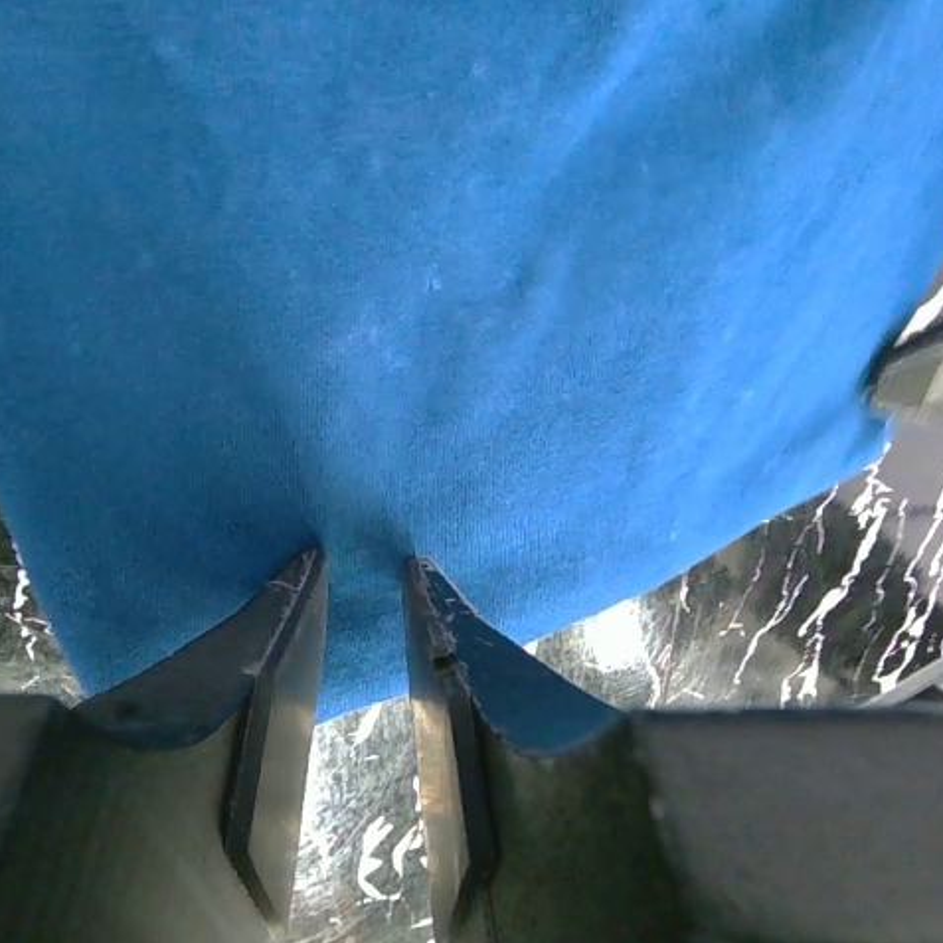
### How far must the fingertips go to be at the blue cloth at <518, 289>? Reply in plain English.
62 mm away.

